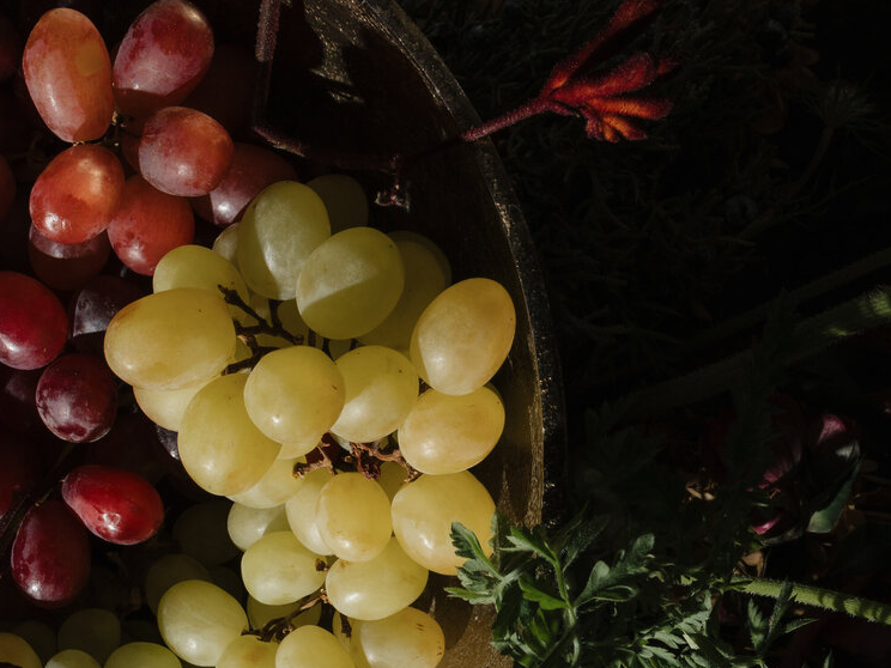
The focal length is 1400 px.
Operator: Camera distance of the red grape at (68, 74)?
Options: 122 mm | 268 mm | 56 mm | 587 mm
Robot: 268 mm
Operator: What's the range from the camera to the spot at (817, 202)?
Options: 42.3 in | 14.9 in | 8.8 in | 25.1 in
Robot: 14.9 in
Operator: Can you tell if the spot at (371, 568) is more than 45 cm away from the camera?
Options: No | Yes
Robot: No
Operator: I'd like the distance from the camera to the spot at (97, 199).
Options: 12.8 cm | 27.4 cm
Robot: 27.4 cm
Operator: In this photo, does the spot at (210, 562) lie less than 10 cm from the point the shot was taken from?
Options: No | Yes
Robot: No
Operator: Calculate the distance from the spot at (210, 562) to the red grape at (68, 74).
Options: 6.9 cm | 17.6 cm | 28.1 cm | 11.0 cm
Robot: 11.0 cm
